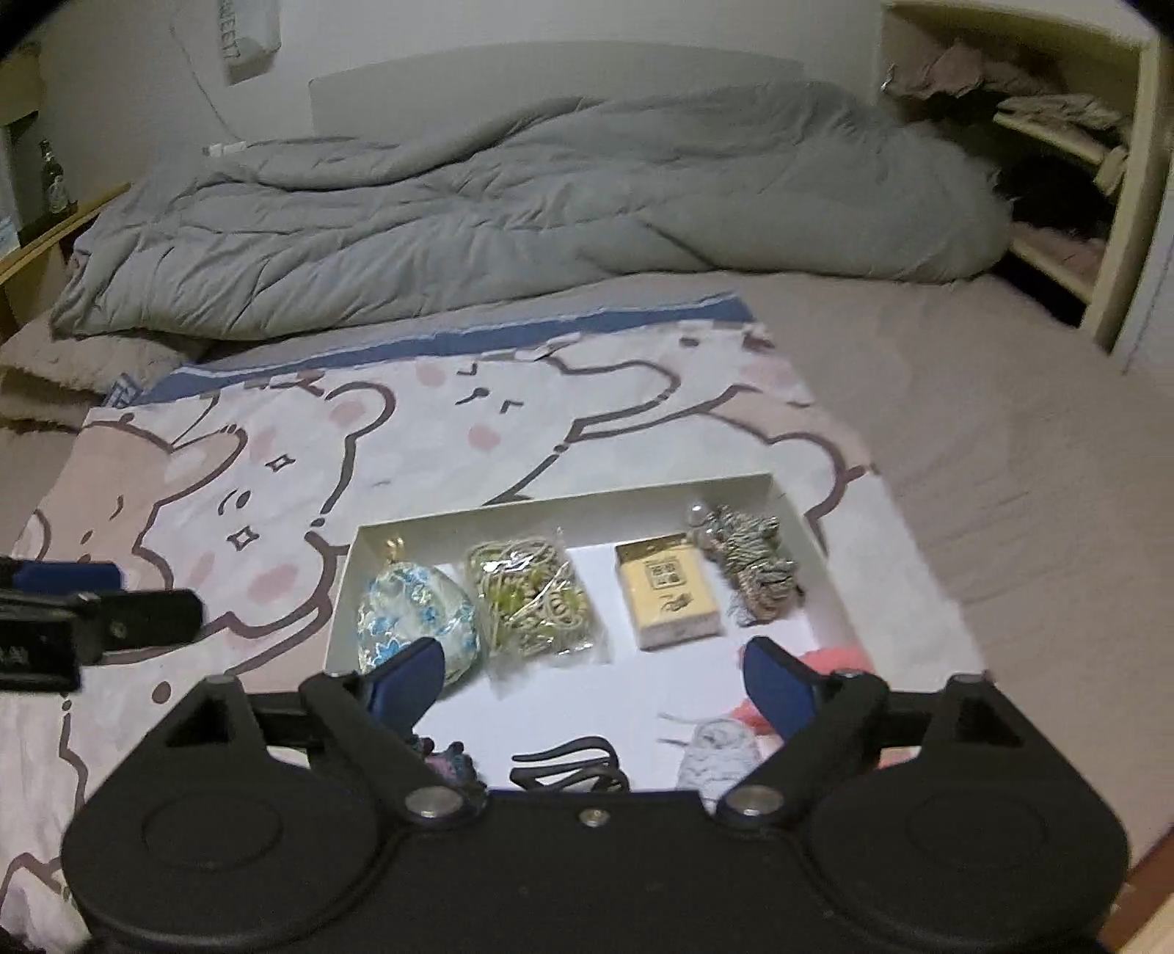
- the small yellow box at pixel 662,577_width: 0.05 metres
- distance from the blanket at pixel 271,240 to the white box at pixel 617,700: 0.87 metres
